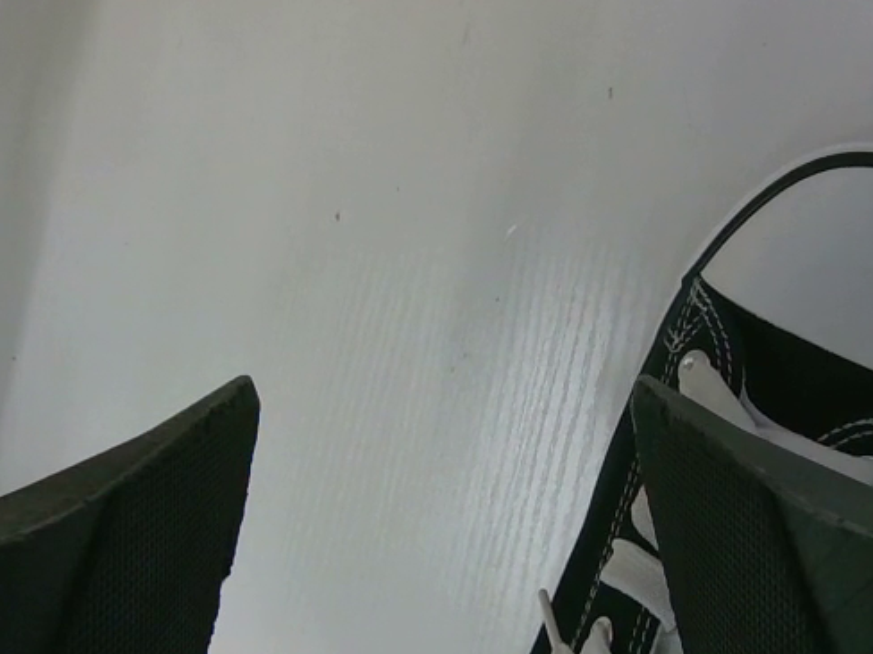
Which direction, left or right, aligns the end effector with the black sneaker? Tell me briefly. Easy: right.
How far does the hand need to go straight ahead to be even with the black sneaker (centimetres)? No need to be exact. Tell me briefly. Approx. 2 cm.
